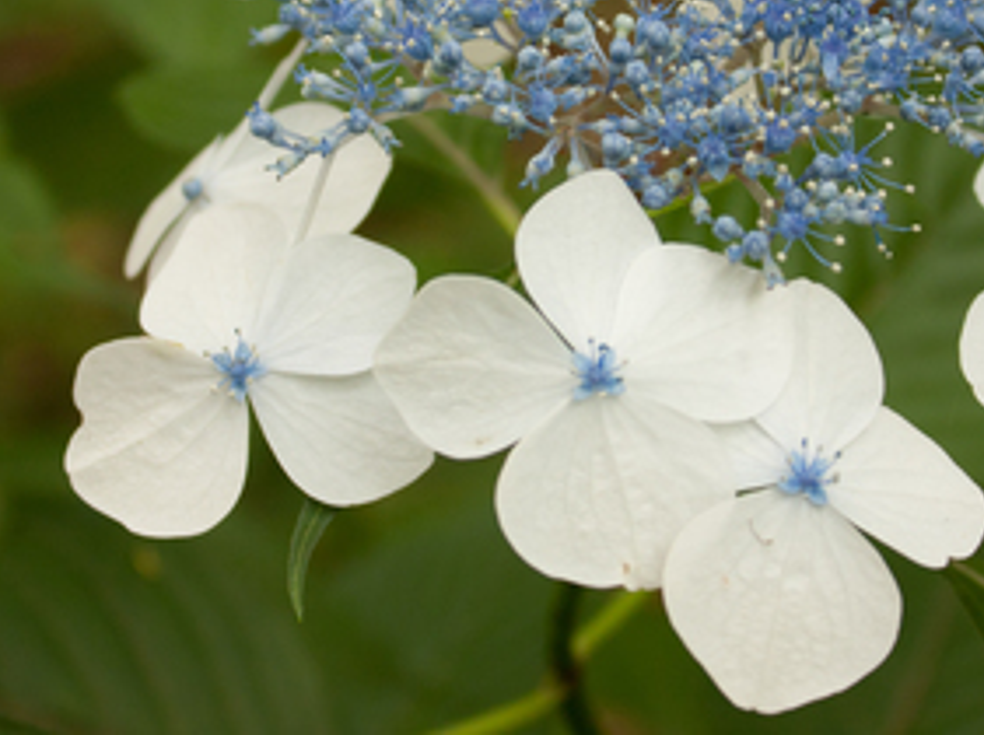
Looking through the camera, the white petal at (779, 600) is about 18.9 cm away.
Measured point to point, the white petal at (779, 600) and the white sepal flower at (807, 523) are 0.8 cm apart.
Along the camera's viewing axis, the white sepal flower at (807, 523) is 19.1 cm out.
The camera is separated from the spot at (460, 414) by 19.0 cm.
The camera's distance to the spot at (590, 407) comes out to 19.1 cm.
